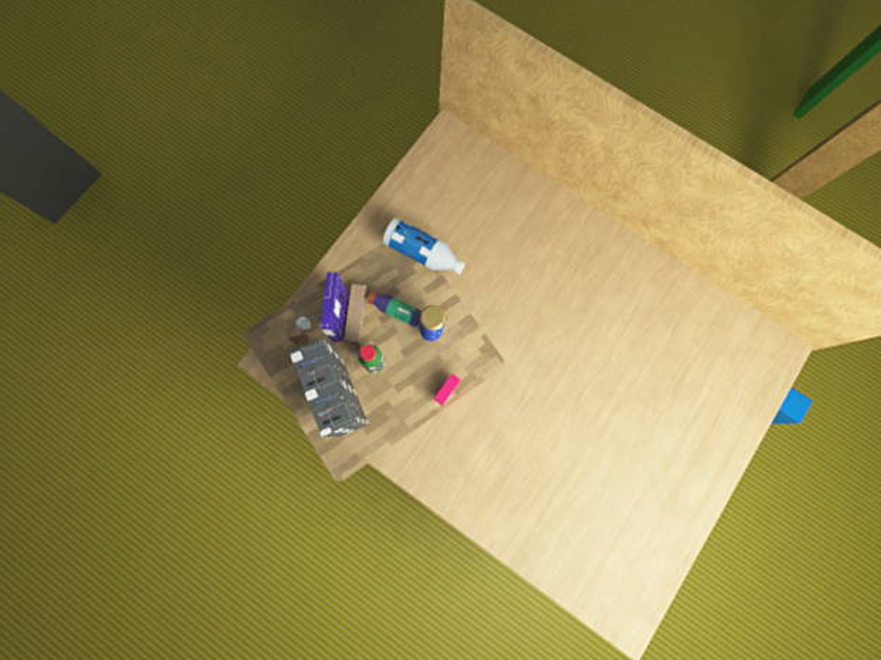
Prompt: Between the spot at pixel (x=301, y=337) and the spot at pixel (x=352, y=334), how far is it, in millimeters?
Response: 112

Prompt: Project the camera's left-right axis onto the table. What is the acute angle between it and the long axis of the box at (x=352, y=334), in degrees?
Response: 84

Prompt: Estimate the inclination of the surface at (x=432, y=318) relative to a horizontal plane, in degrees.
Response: 1

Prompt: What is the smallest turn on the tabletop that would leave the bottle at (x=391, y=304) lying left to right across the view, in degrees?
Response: 25

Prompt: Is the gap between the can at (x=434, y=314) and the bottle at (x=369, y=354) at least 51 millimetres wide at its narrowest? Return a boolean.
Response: true

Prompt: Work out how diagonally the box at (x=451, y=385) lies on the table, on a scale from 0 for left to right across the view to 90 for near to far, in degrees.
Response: 54

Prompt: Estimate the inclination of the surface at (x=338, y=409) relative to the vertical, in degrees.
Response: 90

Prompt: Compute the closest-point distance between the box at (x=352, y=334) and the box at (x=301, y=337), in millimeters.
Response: 83

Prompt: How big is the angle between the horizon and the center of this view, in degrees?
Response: 77

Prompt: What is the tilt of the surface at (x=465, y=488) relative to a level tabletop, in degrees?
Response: 0

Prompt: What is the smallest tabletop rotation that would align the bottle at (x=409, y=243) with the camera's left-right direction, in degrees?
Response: 28

